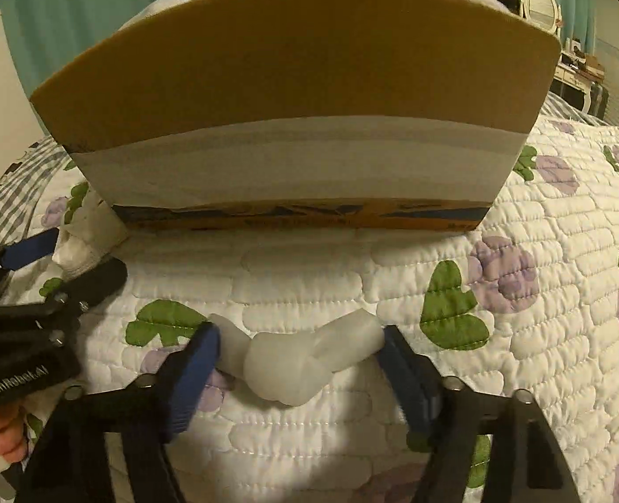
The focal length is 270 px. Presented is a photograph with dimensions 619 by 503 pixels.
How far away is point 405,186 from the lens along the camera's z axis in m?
0.084

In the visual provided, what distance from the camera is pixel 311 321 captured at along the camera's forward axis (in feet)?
0.353

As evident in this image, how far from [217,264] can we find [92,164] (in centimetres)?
7.4

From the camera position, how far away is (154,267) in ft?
0.412

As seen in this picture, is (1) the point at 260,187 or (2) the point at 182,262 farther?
(2) the point at 182,262

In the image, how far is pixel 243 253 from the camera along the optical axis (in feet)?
0.414

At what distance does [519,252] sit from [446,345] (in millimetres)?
65

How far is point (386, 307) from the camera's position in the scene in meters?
0.107

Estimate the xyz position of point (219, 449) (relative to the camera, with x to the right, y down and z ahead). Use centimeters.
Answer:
(-3.3, 7.4, 7.8)

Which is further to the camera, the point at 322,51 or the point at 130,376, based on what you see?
the point at 130,376

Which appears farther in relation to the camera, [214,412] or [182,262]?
[182,262]

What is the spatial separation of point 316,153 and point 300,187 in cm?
1.5

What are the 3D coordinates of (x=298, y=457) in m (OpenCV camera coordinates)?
(-0.003, 0.073, 0.076)

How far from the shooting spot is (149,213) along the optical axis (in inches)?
4.14

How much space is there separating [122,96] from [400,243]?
0.121 metres

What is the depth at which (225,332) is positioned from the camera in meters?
0.101

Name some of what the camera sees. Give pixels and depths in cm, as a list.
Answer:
- box (291, 92): 5.8 cm

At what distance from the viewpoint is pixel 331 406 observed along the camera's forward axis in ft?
0.283
